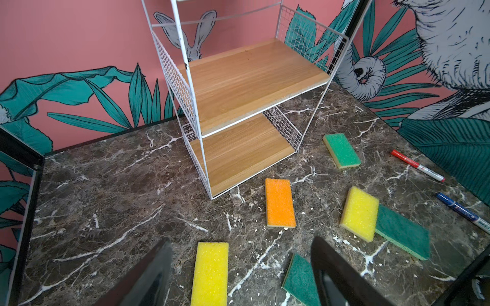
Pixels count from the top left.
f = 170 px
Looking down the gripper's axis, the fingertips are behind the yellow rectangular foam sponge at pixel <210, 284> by 13.3 cm.
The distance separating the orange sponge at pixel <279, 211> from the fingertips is 36.9 cm.
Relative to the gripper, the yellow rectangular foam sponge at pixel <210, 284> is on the left.
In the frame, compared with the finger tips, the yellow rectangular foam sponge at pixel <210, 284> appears lower.
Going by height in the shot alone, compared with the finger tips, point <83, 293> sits lower.
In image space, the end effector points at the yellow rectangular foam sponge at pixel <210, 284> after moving down.
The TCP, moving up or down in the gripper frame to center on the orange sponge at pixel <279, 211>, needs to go 24.1 cm down.
